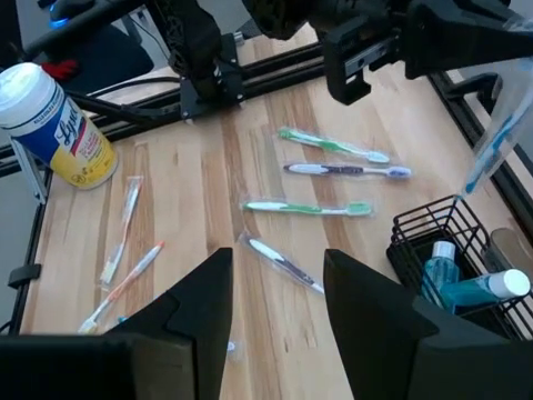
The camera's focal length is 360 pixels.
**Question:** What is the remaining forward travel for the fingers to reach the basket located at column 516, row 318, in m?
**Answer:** Approximately 0.224 m.

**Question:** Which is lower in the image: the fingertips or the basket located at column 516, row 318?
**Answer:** In the image, the basket located at column 516, row 318 appears lower than the fingertips.

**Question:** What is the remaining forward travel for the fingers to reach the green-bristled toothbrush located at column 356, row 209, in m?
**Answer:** Approximately 0.373 m.

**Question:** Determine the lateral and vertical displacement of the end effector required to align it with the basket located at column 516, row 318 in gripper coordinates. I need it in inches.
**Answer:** Aligning the claw with the basket located at column 516, row 318 in the gripper frame takes 11.2 in to the right and 7.9 in down.

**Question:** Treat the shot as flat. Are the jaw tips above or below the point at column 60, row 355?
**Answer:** The jaw tips appear above the point at column 60, row 355 in the shot.

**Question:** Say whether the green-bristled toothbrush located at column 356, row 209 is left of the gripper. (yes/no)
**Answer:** no

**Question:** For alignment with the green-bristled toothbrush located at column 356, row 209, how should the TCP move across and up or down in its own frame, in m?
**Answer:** The alignment correction needed for the green-bristled toothbrush located at column 356, row 209 in the gripper frame is 0.146 m to the right and 0.133 m down.

